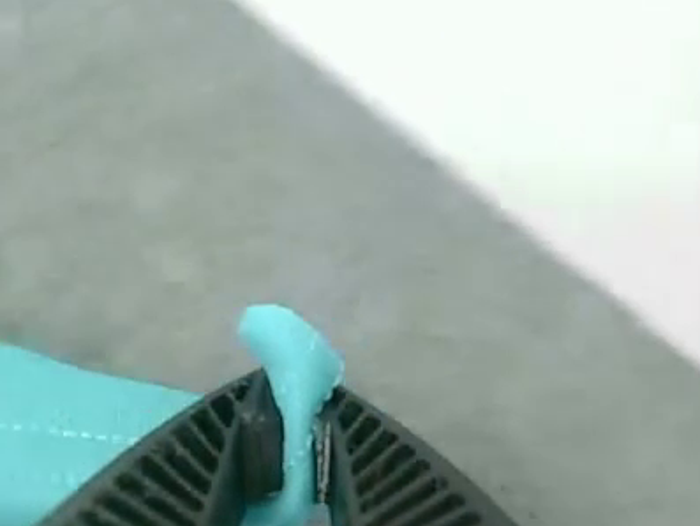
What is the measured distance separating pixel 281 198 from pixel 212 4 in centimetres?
12.4

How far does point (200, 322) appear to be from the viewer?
37.4 centimetres

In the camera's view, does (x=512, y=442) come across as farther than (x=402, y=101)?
No

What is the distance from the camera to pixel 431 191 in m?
0.45

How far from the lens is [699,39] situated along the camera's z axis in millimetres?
369

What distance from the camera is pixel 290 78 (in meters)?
0.45

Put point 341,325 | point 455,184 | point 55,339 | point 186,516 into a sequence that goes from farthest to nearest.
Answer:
point 455,184 → point 341,325 → point 55,339 → point 186,516

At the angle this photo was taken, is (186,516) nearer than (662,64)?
Yes

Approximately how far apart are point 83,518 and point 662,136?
375 millimetres

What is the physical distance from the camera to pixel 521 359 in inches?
16.68

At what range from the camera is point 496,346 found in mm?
422

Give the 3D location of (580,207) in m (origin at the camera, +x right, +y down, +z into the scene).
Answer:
(0.129, -0.031, 0.446)

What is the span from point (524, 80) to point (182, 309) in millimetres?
217

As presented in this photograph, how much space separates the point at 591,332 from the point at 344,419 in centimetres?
34.7

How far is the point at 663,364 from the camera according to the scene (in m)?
0.45

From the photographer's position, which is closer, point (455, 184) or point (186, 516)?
point (186, 516)

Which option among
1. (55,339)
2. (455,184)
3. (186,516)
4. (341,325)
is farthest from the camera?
(455,184)

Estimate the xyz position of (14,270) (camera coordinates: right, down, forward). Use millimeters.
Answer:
(-149, 4, 355)

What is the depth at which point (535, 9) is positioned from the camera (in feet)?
1.32

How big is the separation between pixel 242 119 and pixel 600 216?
0.20 m

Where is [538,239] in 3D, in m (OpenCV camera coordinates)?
(0.109, -0.014, 0.457)

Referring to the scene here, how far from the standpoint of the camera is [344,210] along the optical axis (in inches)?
16.69

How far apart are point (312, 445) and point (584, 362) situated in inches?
13.30
